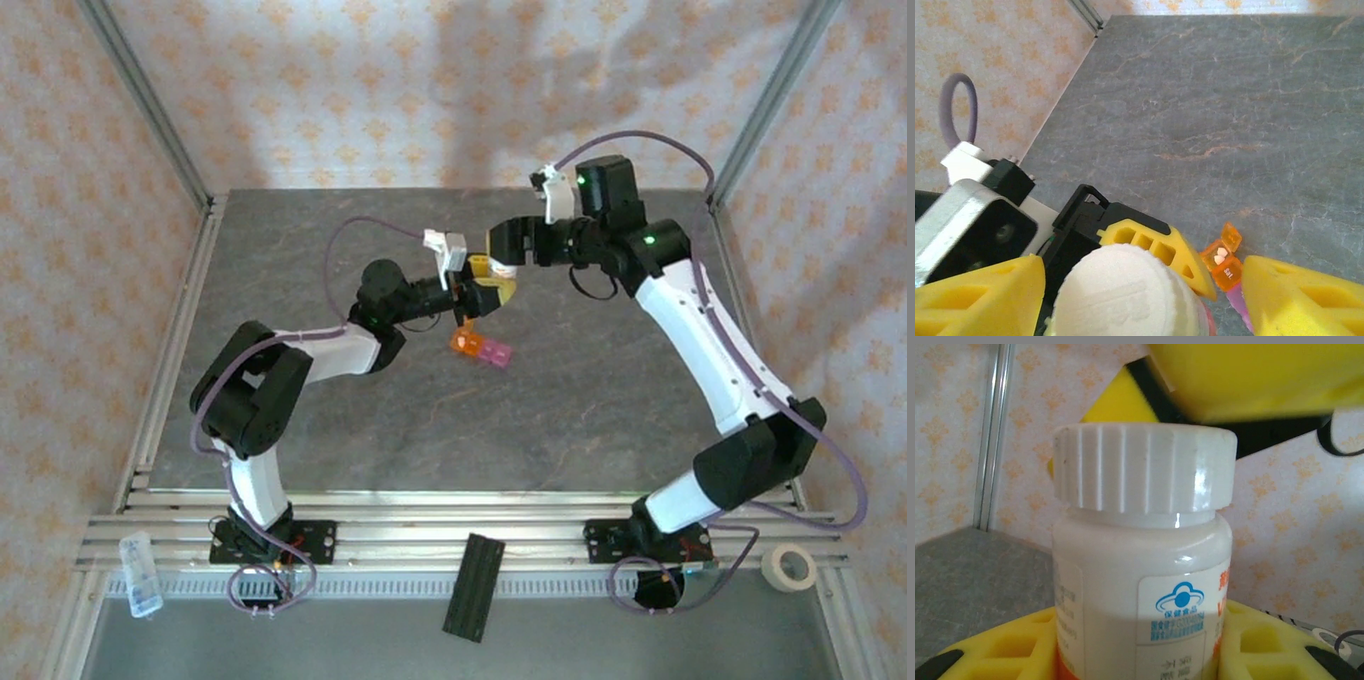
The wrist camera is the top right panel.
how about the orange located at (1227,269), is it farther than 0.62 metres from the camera No
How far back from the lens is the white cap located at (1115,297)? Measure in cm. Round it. 8 centimetres
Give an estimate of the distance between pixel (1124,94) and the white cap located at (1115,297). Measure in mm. 553 millimetres
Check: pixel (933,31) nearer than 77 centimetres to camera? Yes
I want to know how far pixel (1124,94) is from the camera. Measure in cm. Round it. 60 centimetres
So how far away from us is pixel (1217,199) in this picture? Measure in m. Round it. 0.41 metres
